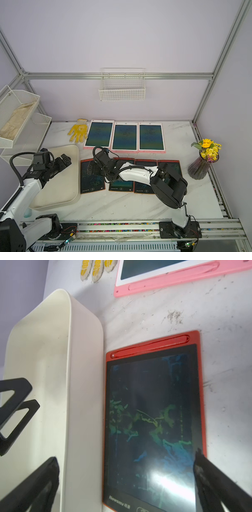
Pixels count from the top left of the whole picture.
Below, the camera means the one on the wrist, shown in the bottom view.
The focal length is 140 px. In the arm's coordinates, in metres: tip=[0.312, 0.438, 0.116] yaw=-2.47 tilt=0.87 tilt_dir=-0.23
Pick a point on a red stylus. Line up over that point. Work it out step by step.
Red stylus: at (149, 346)
Where the gripper would land: (171, 440)
Gap right in the image ≈ -0.023 m
Gap up in the image ≈ 0.118 m
Image right, in the arm's axes = (cos(yaw), sin(yaw)) = (cos(-2.47), sin(-2.47)) = (-0.783, -0.622)
Image up, in the arm's axes = (-sin(yaw), cos(yaw)) = (0.622, -0.783)
Move = gap right · image right + gap up · image up = -0.023 · (-0.783, -0.622) + 0.118 · (0.622, -0.783) = (0.091, -0.078) m
Goal = tip + move = (0.312, 0.438) + (0.091, -0.078) = (0.403, 0.360) m
Length of the move = √(0.091² + (-0.078)²) = 0.120 m
Lined up before moving (within 0.02 m)? 0.120 ≥ 0.02, so no
